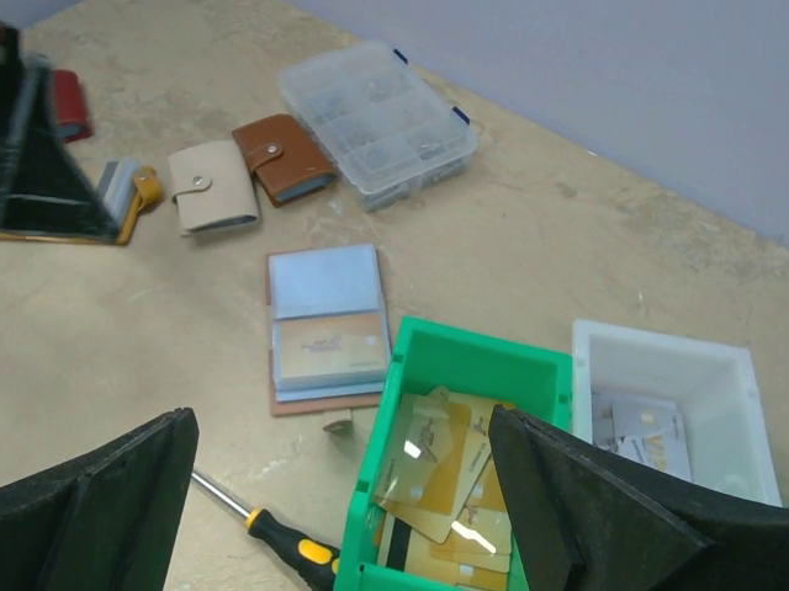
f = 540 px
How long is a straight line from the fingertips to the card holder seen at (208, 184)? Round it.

0.42 meters

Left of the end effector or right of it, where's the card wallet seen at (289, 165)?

left

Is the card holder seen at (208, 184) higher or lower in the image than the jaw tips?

higher

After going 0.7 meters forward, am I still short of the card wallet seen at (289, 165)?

no

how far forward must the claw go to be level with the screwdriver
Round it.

0.04 meters

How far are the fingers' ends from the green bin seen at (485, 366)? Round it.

0.26 meters

